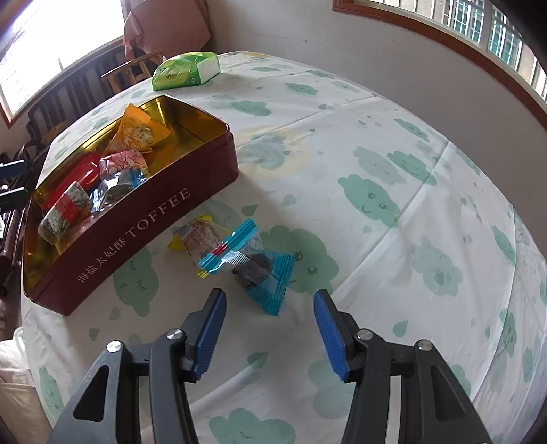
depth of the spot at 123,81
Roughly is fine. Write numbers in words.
Eighty-nine centimetres.
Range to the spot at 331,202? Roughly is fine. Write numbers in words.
Eighteen centimetres.
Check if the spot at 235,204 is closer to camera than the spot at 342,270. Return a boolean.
False
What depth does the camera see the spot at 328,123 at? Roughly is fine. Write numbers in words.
Twenty-six centimetres.
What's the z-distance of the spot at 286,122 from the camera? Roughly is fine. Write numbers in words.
Twenty-five centimetres.
